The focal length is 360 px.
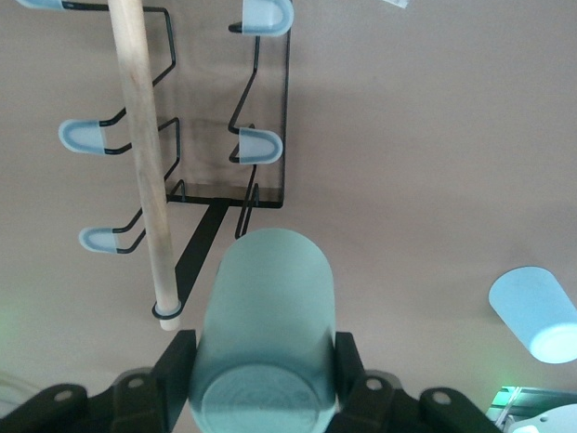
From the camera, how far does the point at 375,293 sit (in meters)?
0.440

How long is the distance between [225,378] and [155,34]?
0.303 m

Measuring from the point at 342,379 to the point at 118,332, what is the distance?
466mm

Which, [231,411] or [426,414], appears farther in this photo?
[231,411]

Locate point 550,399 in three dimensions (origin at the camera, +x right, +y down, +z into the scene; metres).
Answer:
(0.384, 0.268, 0.518)

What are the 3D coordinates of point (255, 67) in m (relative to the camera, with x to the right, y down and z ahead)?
(-0.030, -0.133, 0.321)

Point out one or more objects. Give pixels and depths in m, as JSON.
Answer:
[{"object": "pale mint green cup", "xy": [267, 329], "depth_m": 0.130}]

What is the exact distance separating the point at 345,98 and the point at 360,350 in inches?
13.23

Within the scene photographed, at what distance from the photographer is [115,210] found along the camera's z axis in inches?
15.89

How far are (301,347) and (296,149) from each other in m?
0.258

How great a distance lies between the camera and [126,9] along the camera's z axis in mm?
150

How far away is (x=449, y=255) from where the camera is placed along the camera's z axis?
0.408m

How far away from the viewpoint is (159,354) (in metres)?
0.517

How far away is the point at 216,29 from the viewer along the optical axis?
31.0 centimetres

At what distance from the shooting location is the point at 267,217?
15.61 inches

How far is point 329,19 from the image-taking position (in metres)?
0.302

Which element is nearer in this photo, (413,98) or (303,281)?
(303,281)

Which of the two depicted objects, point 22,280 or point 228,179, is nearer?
point 228,179
